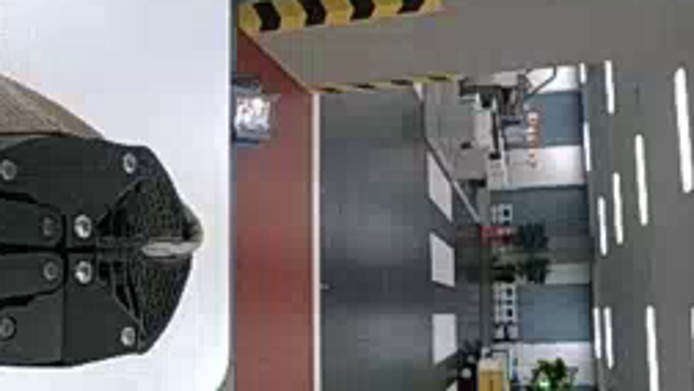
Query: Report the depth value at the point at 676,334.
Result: ~6.54 metres.
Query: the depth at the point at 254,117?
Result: ~2.24 metres.
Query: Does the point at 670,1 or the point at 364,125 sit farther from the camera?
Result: The point at 364,125.
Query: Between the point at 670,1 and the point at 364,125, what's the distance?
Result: ~2.37 metres.
